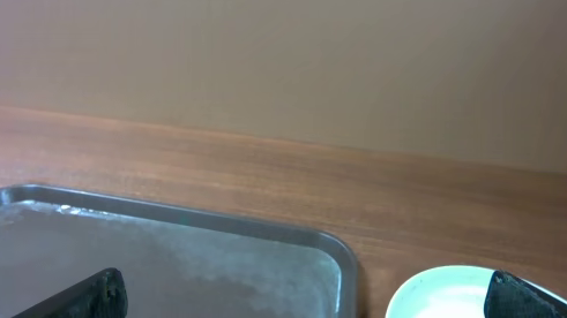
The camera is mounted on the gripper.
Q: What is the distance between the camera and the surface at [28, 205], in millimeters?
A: 426 mm.
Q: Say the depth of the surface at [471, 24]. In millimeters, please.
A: That's 509 mm.
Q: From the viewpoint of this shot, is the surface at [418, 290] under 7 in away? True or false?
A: false
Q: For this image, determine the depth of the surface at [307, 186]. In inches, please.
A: It's 19.9 in away.
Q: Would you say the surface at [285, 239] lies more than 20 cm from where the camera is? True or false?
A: true
